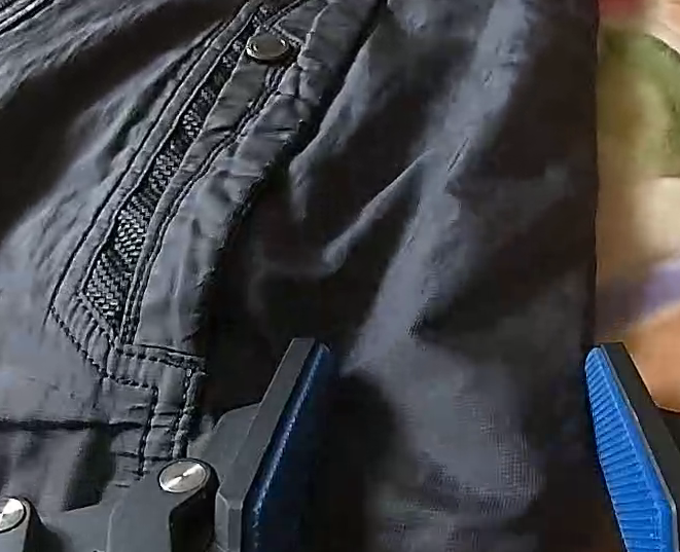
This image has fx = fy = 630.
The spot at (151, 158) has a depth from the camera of 161 mm.
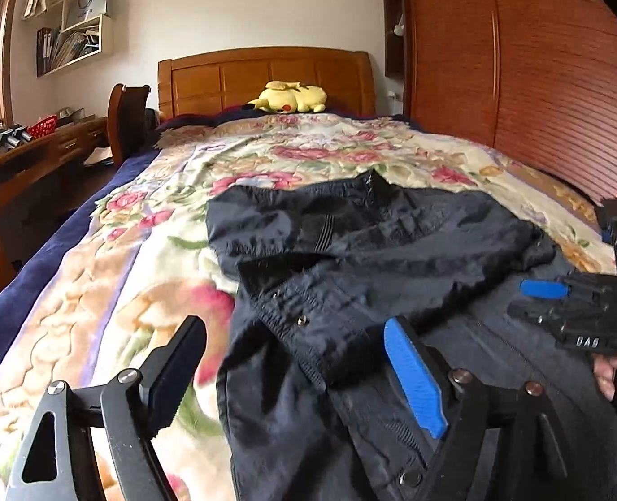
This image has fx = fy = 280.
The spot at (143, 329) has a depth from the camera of 239 mm.
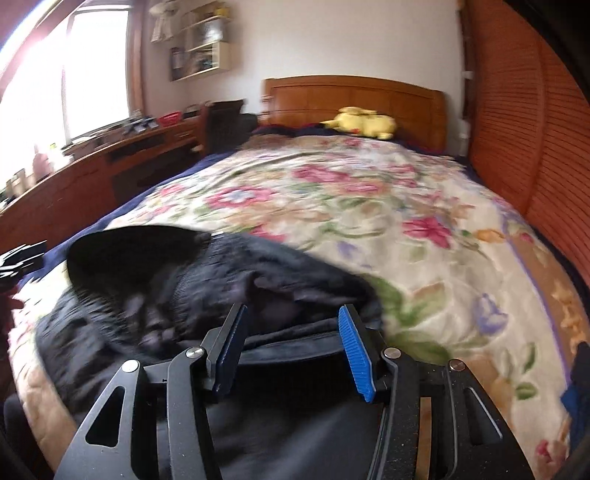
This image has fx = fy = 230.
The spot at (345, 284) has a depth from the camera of 239 mm.
